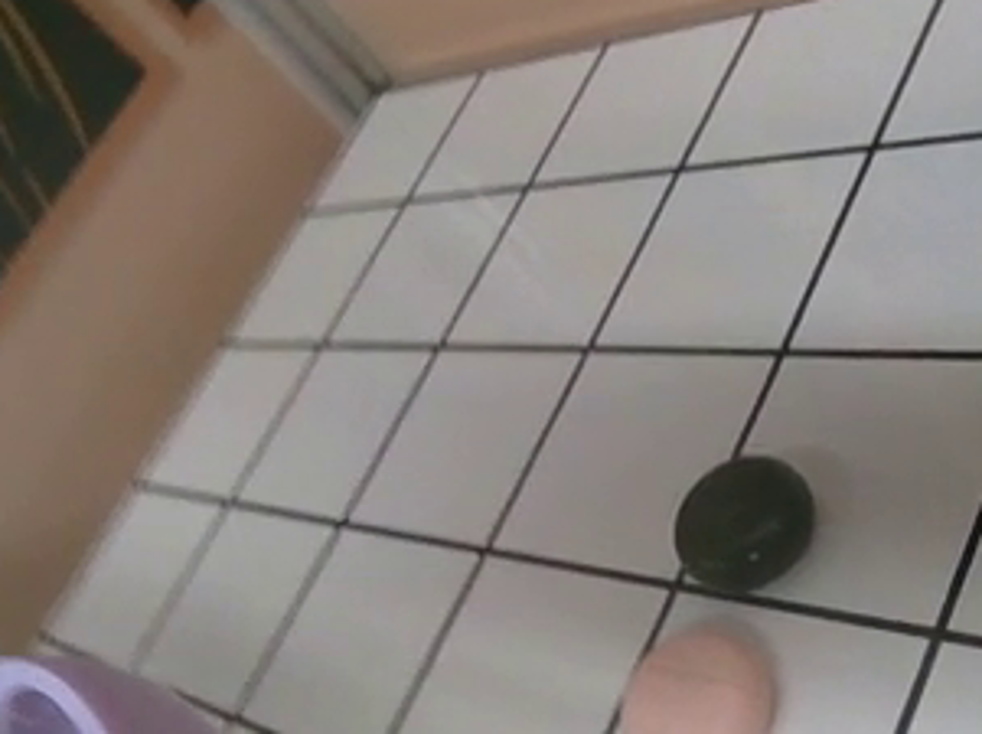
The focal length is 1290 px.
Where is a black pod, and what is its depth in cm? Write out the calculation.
Pixel: (742, 523)
Edge pixels: (673, 526), (813, 526)
Apparent size = 813 - 673 = 140 px
Real size ≈ 4.8 cm
Distance from the camera = focal length × real size / apparent size = 1290 × 4.8 / 140 = 44.2 cm
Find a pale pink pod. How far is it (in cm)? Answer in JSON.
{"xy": [703, 706], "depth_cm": 39.3}
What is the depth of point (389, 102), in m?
0.82
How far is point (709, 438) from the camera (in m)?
0.48
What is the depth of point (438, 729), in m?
0.48
